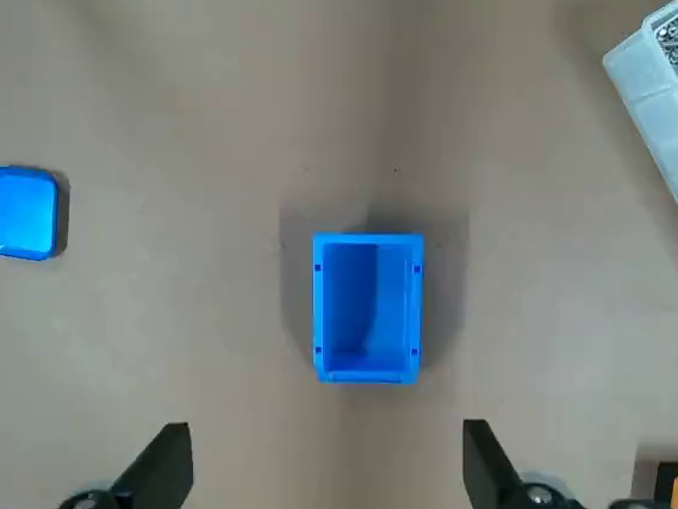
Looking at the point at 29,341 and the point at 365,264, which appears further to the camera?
the point at 29,341

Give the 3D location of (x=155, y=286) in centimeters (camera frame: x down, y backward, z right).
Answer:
(4.0, -58.1, -22.8)

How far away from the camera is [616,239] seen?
1.719 feet

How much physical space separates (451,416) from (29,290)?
0.557 meters

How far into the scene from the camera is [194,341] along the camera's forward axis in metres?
0.585

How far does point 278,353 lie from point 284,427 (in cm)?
9.8

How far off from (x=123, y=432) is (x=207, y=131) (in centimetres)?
40.3

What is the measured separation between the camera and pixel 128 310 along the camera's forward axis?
589mm

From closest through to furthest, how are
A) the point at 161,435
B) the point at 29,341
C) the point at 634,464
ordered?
the point at 161,435 → the point at 634,464 → the point at 29,341

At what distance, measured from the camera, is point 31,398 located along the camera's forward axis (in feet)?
2.017

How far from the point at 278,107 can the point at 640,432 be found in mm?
589

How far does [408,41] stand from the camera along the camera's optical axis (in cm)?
52.0

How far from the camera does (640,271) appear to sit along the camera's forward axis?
1.724ft

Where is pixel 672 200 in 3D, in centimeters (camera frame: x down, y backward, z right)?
(-6.2, -51.3, 38.4)

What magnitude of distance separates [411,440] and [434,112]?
0.401 m

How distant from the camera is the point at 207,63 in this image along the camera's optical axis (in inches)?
21.42

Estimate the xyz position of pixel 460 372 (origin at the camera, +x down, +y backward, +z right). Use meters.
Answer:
(0.145, -0.559, 0.149)

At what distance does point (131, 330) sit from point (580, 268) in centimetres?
55.7

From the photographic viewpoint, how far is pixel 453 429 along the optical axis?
0.568 meters

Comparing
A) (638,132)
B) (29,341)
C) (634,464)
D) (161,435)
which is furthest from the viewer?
(29,341)

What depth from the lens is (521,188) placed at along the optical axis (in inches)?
20.76

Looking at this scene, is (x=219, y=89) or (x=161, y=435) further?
(x=219, y=89)
